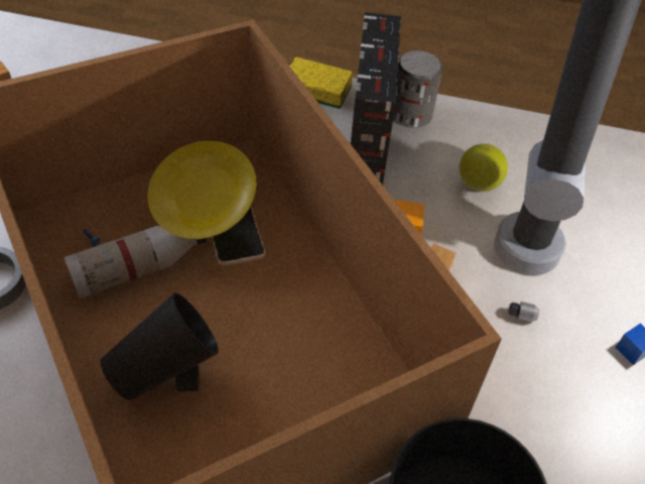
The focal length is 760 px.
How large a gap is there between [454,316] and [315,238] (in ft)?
1.15

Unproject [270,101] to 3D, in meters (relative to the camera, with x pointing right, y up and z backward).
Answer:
(-0.075, 0.205, -1.111)

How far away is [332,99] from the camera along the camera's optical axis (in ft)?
4.27

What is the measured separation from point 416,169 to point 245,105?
29.2 centimetres

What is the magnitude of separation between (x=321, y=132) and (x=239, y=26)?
0.23 metres

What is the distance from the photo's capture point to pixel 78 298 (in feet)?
3.39

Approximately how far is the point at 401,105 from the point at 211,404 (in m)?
0.60

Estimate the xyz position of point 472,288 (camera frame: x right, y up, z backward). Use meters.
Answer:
(0.214, -0.067, -1.078)

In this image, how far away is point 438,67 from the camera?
122.5 cm

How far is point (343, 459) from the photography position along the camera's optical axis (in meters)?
0.79

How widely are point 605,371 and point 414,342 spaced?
0.905 ft

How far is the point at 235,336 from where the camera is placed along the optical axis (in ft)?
3.30

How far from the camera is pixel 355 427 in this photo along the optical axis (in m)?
0.74

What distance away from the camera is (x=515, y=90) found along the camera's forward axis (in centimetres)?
279.1

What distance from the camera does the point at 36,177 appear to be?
3.603 feet

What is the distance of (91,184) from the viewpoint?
115.4 cm

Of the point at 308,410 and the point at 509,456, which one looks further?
the point at 308,410

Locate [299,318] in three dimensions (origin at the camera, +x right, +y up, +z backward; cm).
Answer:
(-3.0, -10.3, -102.9)

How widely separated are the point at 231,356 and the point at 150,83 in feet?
1.31
